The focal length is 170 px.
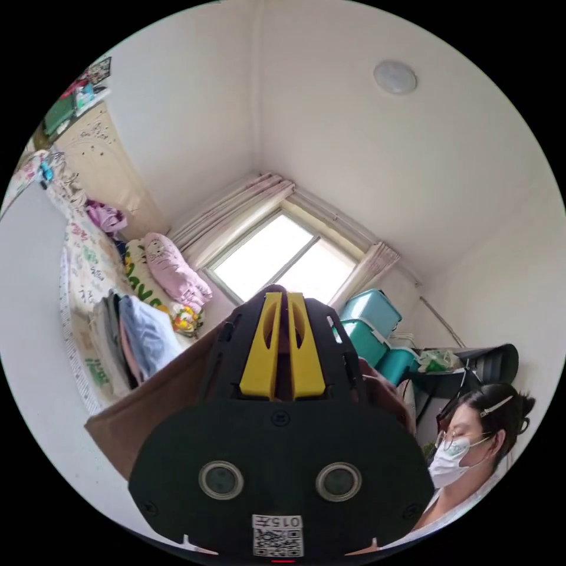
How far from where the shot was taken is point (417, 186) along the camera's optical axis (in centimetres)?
134.0

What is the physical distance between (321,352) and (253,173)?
3568 mm

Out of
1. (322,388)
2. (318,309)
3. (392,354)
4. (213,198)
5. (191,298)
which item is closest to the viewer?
(322,388)

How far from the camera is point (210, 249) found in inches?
81.10

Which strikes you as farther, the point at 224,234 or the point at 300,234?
the point at 300,234

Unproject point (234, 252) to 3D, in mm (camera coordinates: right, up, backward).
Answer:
(-793, 566, -2492)

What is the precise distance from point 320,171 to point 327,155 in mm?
317

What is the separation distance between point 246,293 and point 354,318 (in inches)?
58.10

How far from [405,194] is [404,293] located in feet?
4.72

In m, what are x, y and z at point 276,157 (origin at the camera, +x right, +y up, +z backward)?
(-0.151, 2.294, -2.379)

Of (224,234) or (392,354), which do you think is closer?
(392,354)

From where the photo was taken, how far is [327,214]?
100.77 inches

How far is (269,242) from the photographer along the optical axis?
2.60 m

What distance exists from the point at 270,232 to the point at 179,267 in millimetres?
1699

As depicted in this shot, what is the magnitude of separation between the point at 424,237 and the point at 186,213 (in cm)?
364.8

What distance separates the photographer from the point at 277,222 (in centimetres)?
275.2

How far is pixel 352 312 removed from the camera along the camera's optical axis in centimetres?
148.4

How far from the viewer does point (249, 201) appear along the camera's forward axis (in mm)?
2339

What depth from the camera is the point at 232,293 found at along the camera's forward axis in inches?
84.70

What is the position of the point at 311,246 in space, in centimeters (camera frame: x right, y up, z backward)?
(42.8, 66.9, -256.8)

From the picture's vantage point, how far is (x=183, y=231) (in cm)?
206.4

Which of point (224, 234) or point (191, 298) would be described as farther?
point (224, 234)

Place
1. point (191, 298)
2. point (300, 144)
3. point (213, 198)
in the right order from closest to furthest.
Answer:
point (191, 298) → point (300, 144) → point (213, 198)
